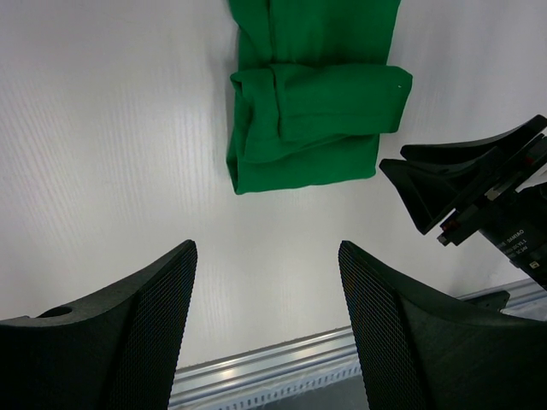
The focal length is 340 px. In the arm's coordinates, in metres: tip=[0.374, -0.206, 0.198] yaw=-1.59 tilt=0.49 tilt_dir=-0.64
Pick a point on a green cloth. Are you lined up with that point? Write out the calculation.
Green cloth: pixel (318, 91)
Where the gripper would land: (207, 137)
Offset right in the picture ≈ 0.087 m
Offset up in the picture ≈ 0.043 m
Picture right, in the arm's axes = (cos(yaw), sin(yaw)) = (cos(-1.59), sin(-1.59)) = (-0.019, -1.000)
Picture up, in the arm's axes = (-sin(yaw), cos(yaw)) = (1.000, -0.019)
Move = offset right × picture right + offset up × picture up = 0.087 × (-0.019, -1.000) + 0.043 × (1.000, -0.019) = (0.041, -0.088) m
Target = tip + move = (0.374, -0.206) + (0.041, -0.088) = (0.415, -0.294) m
Distance to move = √(0.041² + (-0.088)²) = 0.097 m
Lined up (within 0.02 m)? 0.097 ≥ 0.02, so no
